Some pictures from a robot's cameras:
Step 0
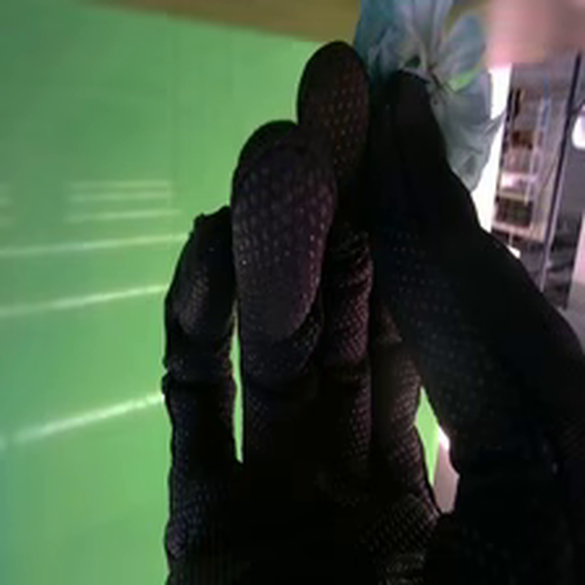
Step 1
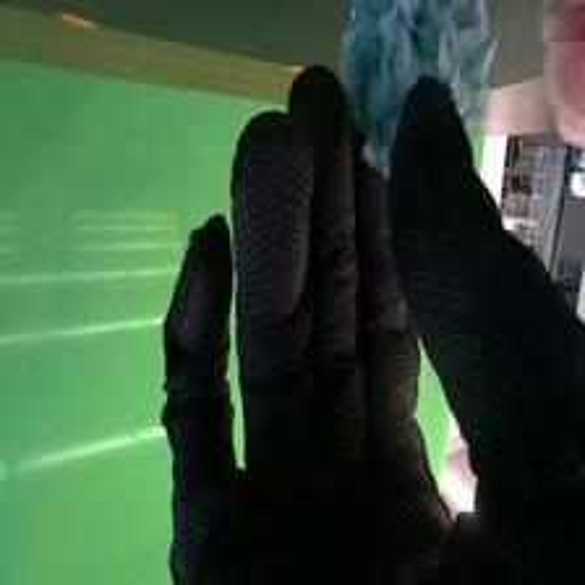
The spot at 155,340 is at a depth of 38.4 cm.
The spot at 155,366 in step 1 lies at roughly 38.9 cm from the camera.
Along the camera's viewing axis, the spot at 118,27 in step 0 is 31.3 cm out.
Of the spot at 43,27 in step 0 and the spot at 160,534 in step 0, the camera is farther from the spot at 160,534 in step 0.
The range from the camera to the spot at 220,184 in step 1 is 39.8 cm.
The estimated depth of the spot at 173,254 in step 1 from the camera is 37.9 cm.
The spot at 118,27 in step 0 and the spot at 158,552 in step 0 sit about 40.8 cm from each other.
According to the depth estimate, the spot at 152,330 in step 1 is 38.1 cm from the camera.
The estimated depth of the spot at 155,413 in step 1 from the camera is 40.0 cm.
